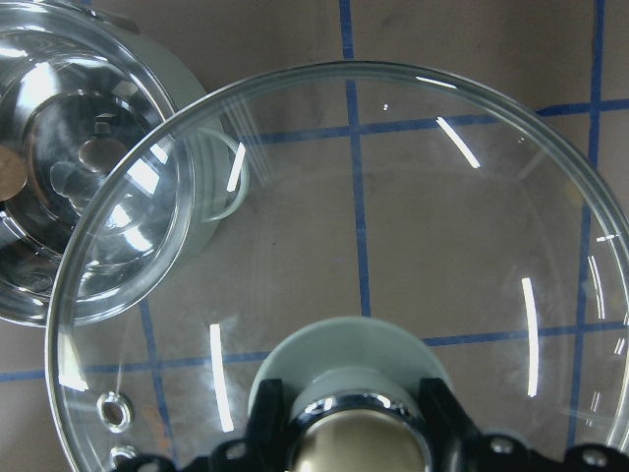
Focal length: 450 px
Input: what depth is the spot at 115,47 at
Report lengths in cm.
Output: about 31.2cm
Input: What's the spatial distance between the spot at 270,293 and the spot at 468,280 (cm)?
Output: about 20.0cm
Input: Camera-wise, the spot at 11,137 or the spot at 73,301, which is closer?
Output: the spot at 73,301
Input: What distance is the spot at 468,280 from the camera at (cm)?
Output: about 43.7cm
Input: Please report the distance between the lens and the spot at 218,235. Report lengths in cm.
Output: about 44.3cm
